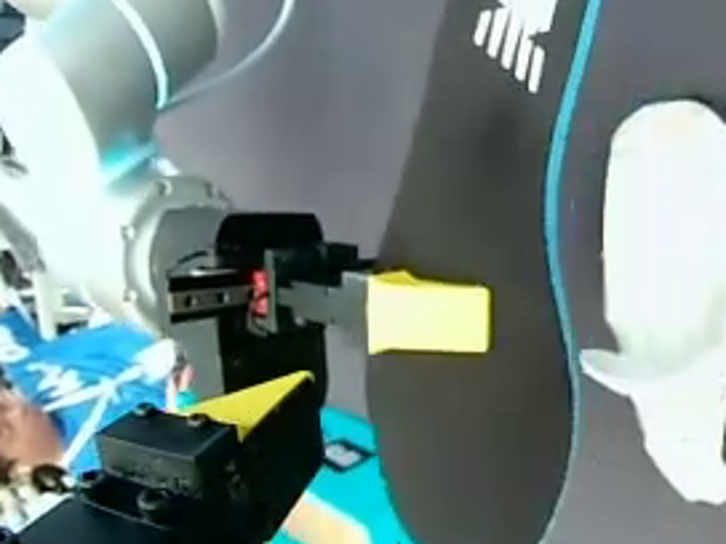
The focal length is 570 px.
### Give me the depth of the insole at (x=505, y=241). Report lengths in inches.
About 6.9 in

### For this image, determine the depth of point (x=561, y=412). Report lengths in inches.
About 6.5 in

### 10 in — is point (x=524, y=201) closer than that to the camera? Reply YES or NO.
YES

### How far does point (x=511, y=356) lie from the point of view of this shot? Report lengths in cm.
About 17.7 cm

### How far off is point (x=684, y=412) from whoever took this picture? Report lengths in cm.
About 29.3 cm

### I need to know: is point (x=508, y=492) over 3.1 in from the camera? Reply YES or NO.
YES

